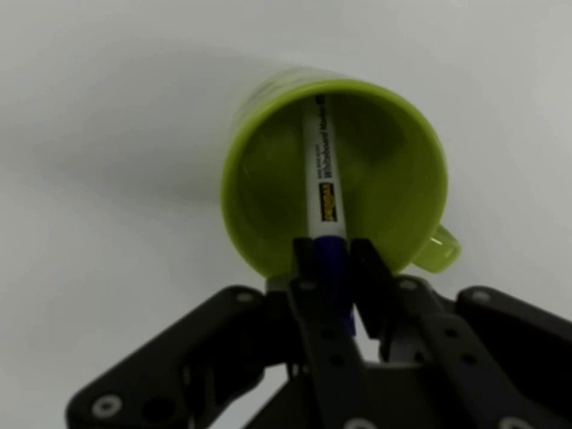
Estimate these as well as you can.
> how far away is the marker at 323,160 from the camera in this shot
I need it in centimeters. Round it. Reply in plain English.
Measured from the camera, the marker at 323,160 is 19 cm away.
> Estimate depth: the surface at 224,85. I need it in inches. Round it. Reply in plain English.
In camera coordinates, the surface at 224,85 has a depth of 9 in.
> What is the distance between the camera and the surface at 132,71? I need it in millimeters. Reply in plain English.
From the viewpoint of this photo, the surface at 132,71 is 229 mm away.
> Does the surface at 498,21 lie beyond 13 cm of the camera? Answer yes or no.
Yes.
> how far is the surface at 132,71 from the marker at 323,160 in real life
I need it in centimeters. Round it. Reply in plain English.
distance from the marker at 323,160 to the surface at 132,71 is roughly 12 cm
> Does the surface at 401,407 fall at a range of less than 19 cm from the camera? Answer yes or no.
Yes.
